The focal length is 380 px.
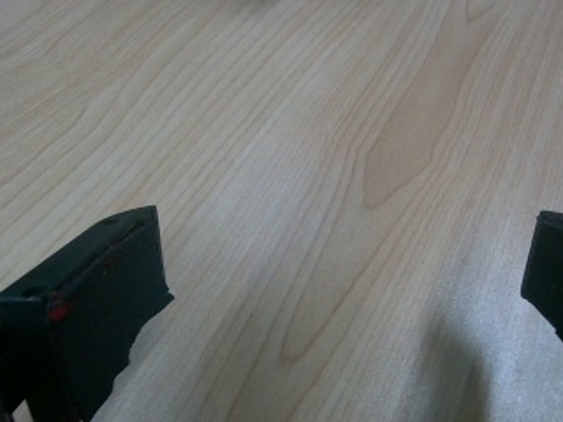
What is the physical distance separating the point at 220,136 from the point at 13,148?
0.280ft

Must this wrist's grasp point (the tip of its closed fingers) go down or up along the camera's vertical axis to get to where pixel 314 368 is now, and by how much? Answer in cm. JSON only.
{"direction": "down", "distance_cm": 3.7}

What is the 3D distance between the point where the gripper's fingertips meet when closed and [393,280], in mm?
24

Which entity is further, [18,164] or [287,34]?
[287,34]

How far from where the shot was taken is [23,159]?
0.16m

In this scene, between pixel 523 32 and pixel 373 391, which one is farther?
pixel 523 32

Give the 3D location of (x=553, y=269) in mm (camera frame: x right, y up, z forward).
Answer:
(57, -12, 76)

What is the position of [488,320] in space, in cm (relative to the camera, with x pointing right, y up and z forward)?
(6.1, -3.3, 10.9)

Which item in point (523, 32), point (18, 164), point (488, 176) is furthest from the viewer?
point (523, 32)

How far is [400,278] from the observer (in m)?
0.12

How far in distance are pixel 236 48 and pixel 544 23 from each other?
0.511 ft

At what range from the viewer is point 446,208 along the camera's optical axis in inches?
5.15

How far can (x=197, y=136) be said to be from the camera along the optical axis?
0.522 ft

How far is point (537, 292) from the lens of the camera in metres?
0.08

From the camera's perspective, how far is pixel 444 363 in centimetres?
10.4

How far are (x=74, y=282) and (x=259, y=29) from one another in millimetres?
170

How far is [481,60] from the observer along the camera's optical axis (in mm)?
172

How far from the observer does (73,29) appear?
208 millimetres

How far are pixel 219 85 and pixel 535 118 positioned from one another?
137mm

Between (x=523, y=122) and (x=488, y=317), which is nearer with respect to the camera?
(x=488, y=317)

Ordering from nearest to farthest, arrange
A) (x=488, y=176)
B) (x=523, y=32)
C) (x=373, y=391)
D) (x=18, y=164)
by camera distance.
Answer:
(x=373, y=391) < (x=488, y=176) < (x=18, y=164) < (x=523, y=32)

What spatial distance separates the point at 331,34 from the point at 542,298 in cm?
15.7

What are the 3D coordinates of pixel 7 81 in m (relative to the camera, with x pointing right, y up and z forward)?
(-0.128, 0.061, 0.187)

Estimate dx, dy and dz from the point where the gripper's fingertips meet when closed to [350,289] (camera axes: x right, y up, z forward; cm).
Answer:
(0.4, -1.7, 0.6)

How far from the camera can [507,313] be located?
11.0 cm

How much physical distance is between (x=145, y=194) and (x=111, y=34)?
0.361ft

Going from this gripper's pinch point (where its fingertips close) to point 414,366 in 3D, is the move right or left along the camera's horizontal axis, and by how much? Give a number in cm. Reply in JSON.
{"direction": "right", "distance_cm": 2.0}
